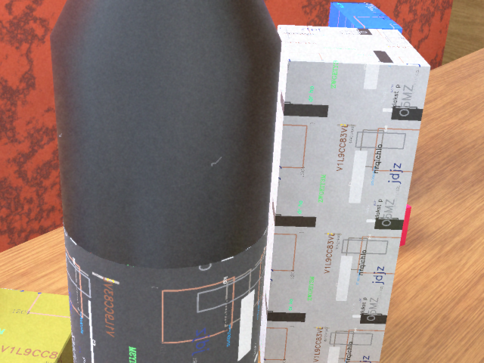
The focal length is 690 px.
So how far is the spot at pixel (386, 101) from the box at (338, 190)? Reply in plain English. -> Approximately 2 inches.
Depth-wise, how much farther is the spot at pixel (432, 99) than the spot at pixel (386, 101)? Reply in plain English. -> 23 inches behind.
Looking at this photo, is the spot at pixel (247, 79) farther from the camera than the spot at pixel (333, 282)? -> No
The spot at pixel (337, 231) or the spot at pixel (325, 14): which one is nearer the camera? Reply in plain English. -> I'd say the spot at pixel (337, 231).
Find the depth of the box at (338, 190). Reply in plain English. -> Roughly 15 inches.
